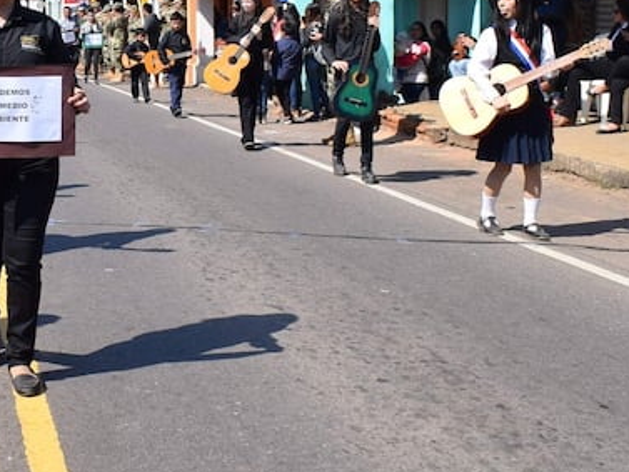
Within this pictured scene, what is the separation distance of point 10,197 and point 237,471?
66.2 inches

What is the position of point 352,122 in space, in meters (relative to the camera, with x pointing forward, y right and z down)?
(13.01, 0.38, -1.13)

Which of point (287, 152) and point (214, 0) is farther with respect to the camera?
point (214, 0)

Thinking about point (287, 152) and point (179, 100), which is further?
point (179, 100)

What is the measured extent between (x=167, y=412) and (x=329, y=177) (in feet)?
26.4

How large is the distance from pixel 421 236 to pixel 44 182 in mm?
4638

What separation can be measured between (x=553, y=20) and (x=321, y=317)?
1127cm

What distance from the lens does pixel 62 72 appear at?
5.37 m

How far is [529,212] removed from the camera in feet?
31.5

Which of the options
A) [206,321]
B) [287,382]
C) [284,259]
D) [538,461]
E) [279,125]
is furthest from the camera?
[279,125]

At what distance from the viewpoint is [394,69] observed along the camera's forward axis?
21228mm

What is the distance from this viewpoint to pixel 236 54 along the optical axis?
53.4 feet

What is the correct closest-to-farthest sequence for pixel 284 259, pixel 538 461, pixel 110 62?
1. pixel 538 461
2. pixel 284 259
3. pixel 110 62

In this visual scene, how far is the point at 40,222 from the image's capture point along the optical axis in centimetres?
552

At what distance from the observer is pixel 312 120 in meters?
20.3

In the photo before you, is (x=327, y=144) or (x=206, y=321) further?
(x=327, y=144)

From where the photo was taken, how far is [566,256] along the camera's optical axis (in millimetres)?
8940

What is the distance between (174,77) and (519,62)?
1221 centimetres

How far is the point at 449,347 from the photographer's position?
6.43 m

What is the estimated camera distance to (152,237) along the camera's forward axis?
952 centimetres

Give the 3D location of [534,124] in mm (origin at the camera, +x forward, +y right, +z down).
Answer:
(9242, 1542, -783)

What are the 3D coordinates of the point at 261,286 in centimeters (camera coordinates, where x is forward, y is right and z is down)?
(781, -32, 30)

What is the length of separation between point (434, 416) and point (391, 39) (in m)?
16.3
